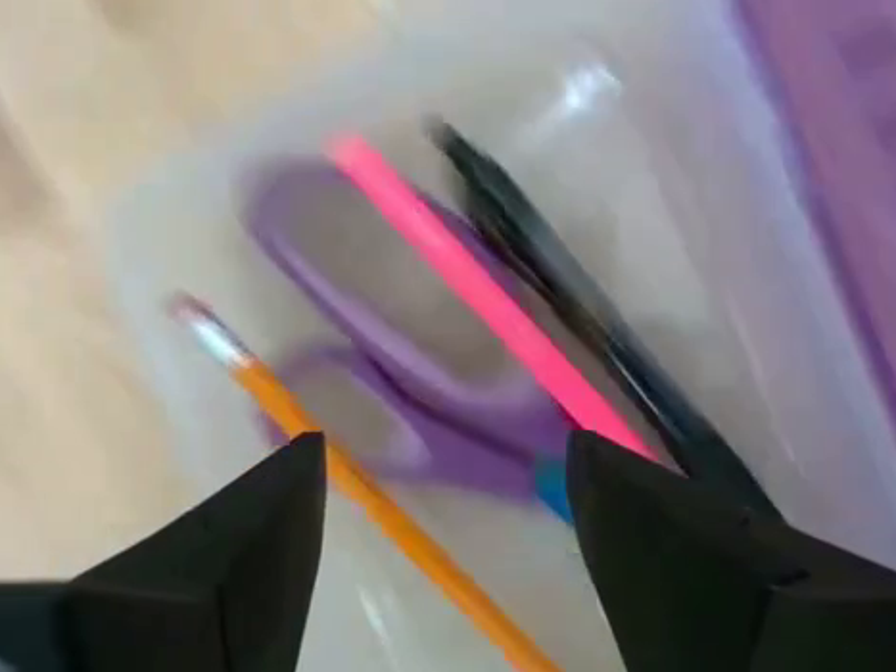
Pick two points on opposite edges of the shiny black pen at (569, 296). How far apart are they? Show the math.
Actual span ≈ 11.1 cm
Edges: (428, 123), (729, 492)
Span in pixels = √((729 − 428)² + (492 − 123)²) = 476 px
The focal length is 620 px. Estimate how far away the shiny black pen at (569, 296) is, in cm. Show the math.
Depth = focal length × actual span / span in pixels = 620 × 11.1 / 476 = 14.5 cm
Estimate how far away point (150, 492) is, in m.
0.190
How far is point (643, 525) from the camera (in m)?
0.079
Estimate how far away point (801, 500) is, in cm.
14.0
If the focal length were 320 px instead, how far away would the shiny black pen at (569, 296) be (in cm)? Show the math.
Depth = focal length × actual span / span in pixels = 320 × 11.1 / 476 = 7.5 cm
